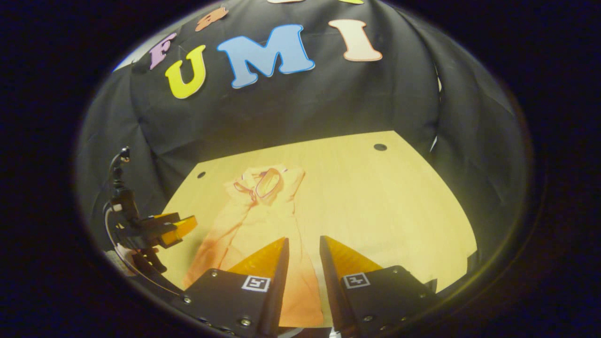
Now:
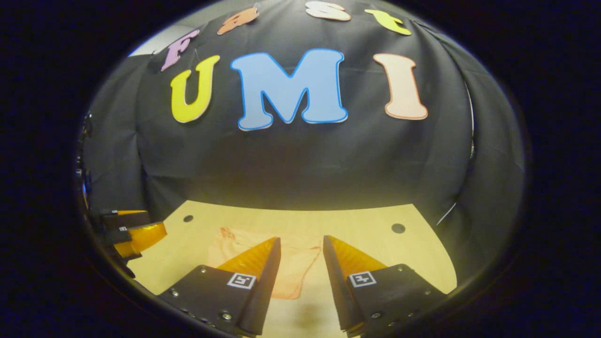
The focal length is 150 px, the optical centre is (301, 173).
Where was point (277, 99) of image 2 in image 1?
[258, 63]
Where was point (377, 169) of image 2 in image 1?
[349, 101]
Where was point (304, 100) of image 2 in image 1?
[278, 59]
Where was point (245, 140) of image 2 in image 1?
[238, 96]
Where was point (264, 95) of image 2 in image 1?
[247, 62]
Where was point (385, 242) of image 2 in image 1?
[370, 159]
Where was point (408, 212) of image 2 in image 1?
[389, 136]
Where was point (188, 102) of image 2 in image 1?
[186, 82]
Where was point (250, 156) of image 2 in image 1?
[245, 107]
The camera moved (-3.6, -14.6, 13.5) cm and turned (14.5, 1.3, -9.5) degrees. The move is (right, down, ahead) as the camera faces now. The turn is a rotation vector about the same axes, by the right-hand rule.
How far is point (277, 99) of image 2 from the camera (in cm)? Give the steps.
In image 1: (258, 63)
Lens distortion: too large to triangulate
Depth by eye ≈ 42.0 cm
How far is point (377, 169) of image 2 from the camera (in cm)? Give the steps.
In image 1: (349, 101)
Lens distortion: too large to triangulate
Depth by eye ≈ 49.2 cm
